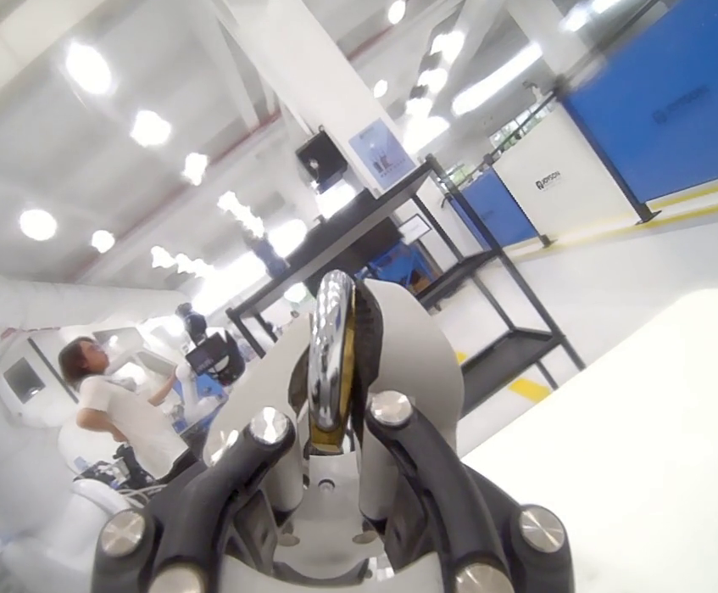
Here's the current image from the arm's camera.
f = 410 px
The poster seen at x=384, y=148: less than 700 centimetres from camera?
Yes.

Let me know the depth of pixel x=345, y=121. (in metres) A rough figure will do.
2.82 metres.

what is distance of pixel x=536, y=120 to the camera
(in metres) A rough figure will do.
3.32 metres.

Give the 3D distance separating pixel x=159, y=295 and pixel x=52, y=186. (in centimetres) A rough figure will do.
246 centimetres.

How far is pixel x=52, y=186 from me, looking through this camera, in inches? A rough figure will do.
138 inches.

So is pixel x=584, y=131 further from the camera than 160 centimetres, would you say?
Yes.

